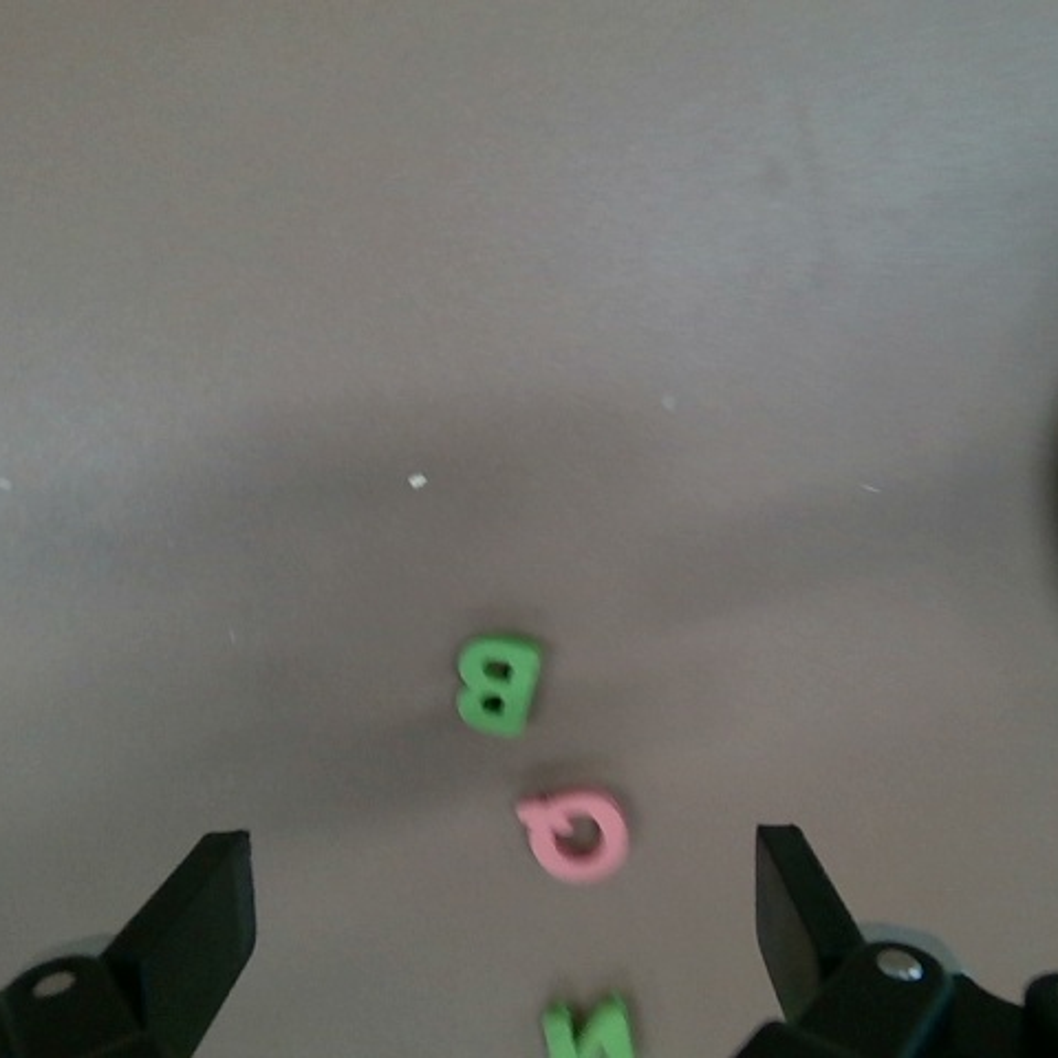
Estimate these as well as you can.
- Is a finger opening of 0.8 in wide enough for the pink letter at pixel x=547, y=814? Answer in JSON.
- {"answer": false}
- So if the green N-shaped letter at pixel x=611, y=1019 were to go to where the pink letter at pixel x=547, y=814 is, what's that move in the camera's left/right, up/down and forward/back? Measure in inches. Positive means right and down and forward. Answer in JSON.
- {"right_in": -0.9, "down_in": -3.1, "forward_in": -0.6}
